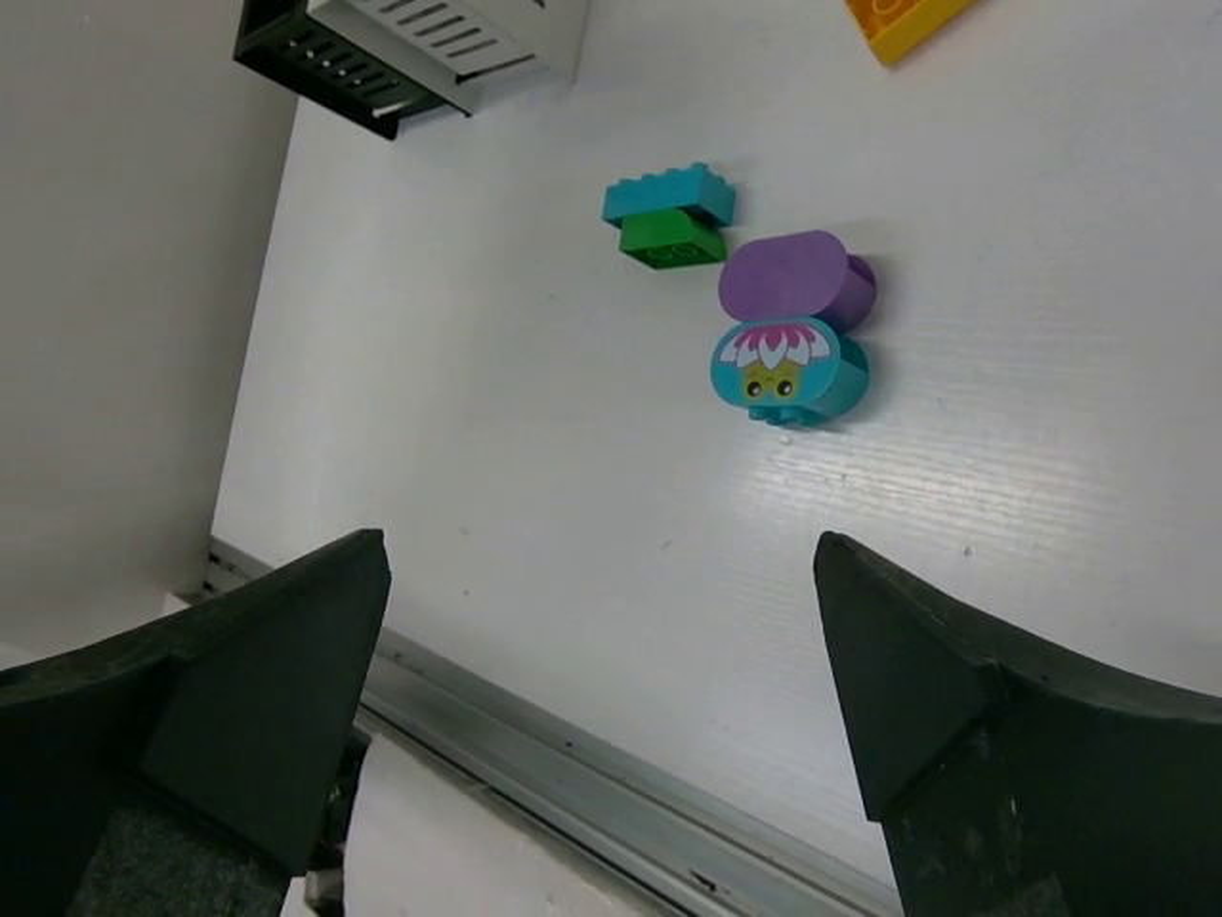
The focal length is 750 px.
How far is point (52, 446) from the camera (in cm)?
67.4
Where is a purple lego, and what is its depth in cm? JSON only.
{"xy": [799, 276], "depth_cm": 32.1}
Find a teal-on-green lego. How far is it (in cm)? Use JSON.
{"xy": [694, 190], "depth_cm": 36.6}
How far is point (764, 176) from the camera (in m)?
0.377
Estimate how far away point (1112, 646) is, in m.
0.257
